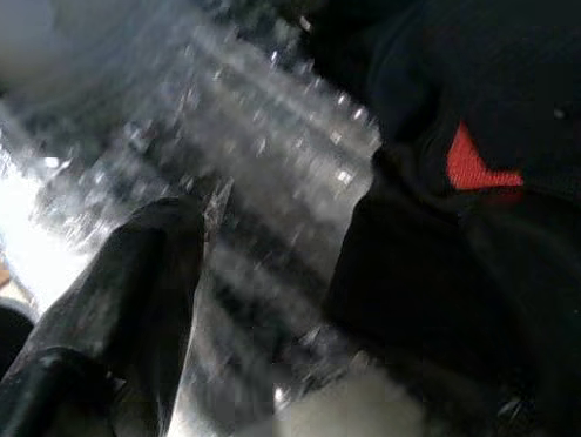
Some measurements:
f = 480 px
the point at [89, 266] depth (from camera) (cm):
7
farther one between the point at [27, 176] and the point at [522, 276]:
point at [27, 176]
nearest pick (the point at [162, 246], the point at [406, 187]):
point at [162, 246]
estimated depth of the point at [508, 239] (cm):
9
